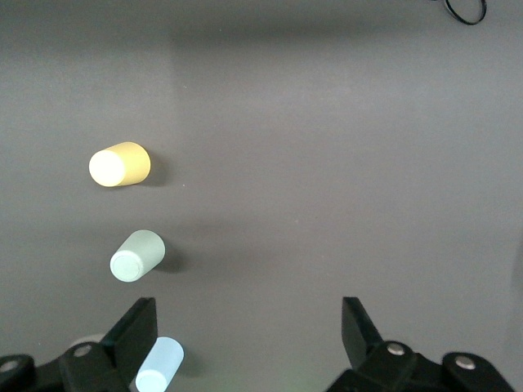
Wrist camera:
Is the yellow cup's width bigger than 20 cm? Yes or no? -> No
Longest side of the yellow cup — how long? Reply in plain English. -> It comes to about 10.1 cm.
